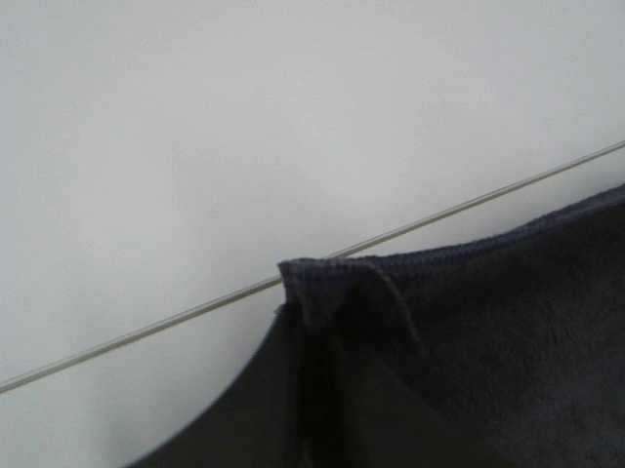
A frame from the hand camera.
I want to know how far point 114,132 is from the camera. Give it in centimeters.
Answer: 28.0 cm
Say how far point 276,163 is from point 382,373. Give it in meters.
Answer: 0.194 m
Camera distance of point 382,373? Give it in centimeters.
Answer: 8.5 cm
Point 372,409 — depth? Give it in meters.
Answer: 0.073 m
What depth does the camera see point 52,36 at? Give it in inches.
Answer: 12.9 in
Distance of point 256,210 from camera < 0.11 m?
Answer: no
